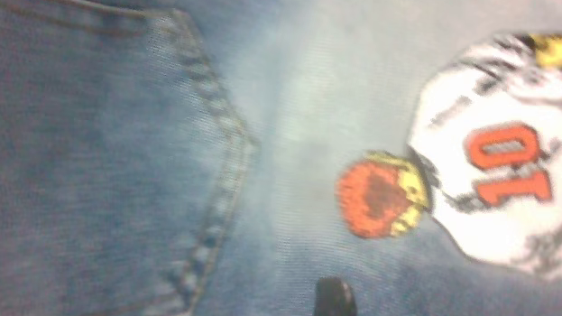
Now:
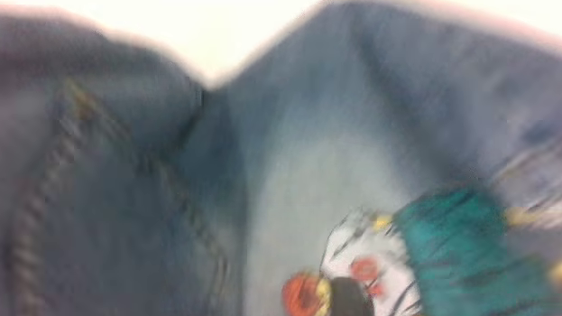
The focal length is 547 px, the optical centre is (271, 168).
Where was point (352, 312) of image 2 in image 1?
on the gripper
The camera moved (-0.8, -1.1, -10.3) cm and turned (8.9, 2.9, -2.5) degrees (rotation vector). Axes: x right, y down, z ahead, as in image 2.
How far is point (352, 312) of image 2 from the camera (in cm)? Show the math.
Match in image 1: it moves with the camera, so can't triangulate
Estimated depth: about 10.5 cm
